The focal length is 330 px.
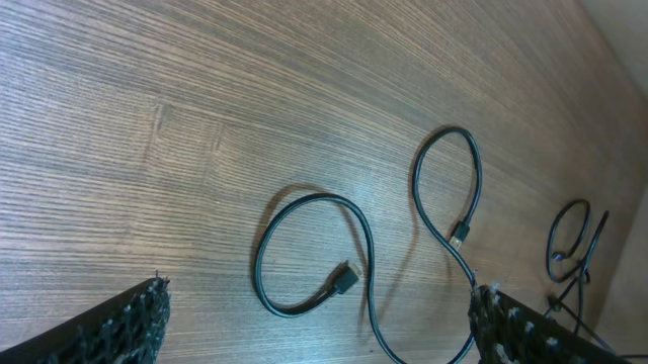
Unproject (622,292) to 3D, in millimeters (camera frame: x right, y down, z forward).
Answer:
(645, 238, 705)

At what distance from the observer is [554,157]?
46.1 centimetres

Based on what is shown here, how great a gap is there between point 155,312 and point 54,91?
147mm

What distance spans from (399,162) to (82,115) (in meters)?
0.238

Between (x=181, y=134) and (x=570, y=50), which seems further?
(x=570, y=50)

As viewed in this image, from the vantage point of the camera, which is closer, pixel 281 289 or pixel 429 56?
pixel 281 289

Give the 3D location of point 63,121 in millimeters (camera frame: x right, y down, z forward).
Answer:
(-137, -32, 171)

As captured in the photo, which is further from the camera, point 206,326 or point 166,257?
point 206,326

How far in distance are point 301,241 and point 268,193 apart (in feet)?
0.165

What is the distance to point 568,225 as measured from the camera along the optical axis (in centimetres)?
53.7

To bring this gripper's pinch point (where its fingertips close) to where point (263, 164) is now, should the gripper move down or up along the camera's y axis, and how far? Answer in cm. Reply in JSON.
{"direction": "up", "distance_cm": 4.7}

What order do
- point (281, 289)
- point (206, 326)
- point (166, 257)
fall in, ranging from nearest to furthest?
point (166, 257) → point (206, 326) → point (281, 289)

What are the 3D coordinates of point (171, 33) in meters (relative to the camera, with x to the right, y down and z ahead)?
(-0.089, -0.087, 0.189)

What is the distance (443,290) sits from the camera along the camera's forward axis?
0.385 metres

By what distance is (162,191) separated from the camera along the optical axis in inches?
7.98

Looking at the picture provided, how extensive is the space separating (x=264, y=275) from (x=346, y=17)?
0.674ft

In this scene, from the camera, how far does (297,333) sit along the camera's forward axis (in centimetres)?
28.1

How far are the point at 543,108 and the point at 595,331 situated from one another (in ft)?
2.019

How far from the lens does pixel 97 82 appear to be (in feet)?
0.574

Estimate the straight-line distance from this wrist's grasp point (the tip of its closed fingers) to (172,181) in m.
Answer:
0.148

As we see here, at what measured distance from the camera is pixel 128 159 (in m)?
0.190

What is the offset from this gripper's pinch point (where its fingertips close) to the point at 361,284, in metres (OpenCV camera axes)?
(0.036, 0.062, 0.215)

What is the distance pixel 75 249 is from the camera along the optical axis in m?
0.185

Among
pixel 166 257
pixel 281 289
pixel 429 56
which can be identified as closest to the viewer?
pixel 166 257

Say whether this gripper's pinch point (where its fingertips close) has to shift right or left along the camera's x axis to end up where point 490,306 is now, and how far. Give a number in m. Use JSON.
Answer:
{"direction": "right", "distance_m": 0.045}

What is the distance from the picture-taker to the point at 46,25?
0.525 feet

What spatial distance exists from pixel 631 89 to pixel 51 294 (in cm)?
80.7
